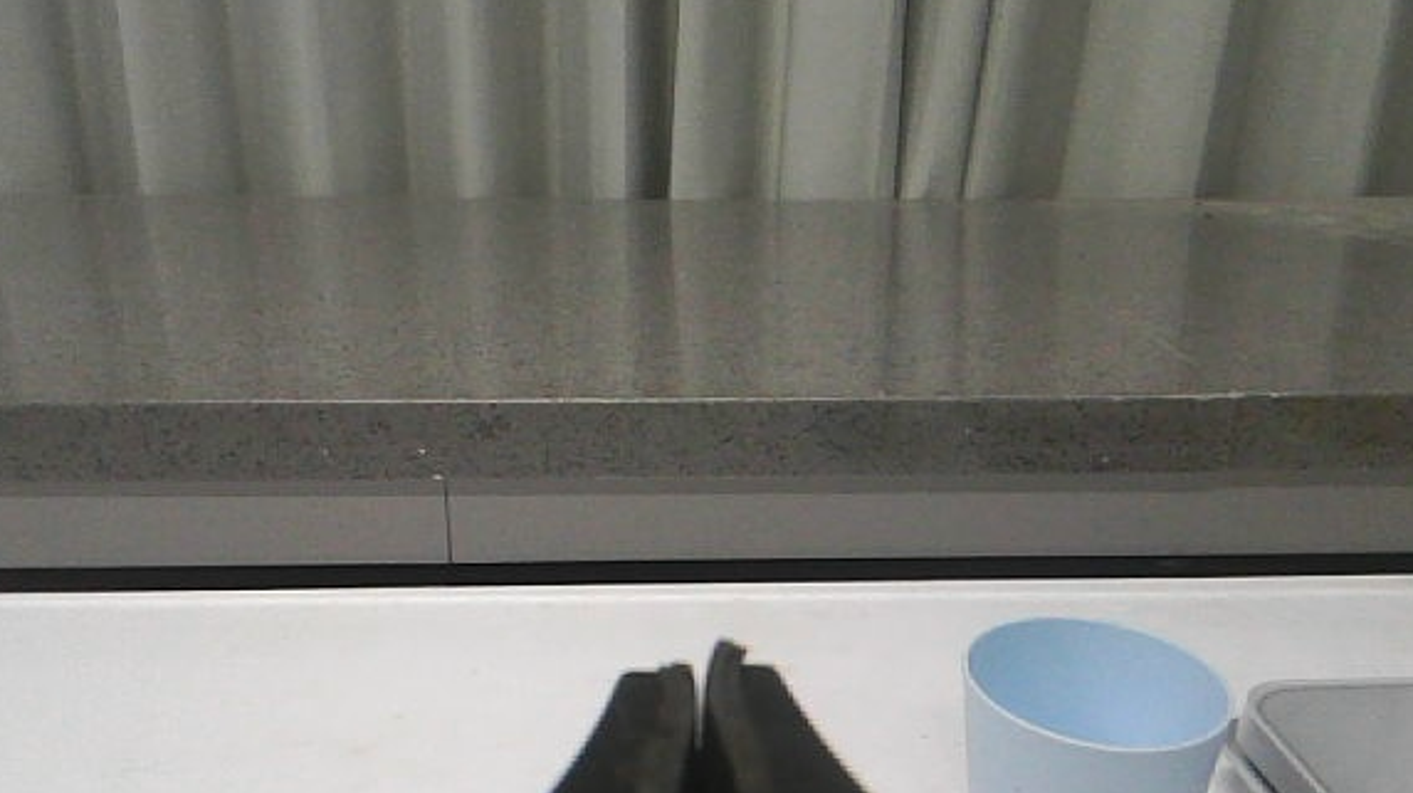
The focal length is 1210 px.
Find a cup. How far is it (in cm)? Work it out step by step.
Position in the image: (1090, 781)
Edge pixels: (969, 789), (1206, 789)
Span in pixels = 1206 - 969 = 237 px
Physical span ≈ 6.7 cm
Depth = focal length · physical span / span in pixels = 1210 · 6.7 / 237 = 34.2 cm
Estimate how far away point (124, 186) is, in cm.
103.6
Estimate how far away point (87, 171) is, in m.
1.02
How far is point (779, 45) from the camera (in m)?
0.98
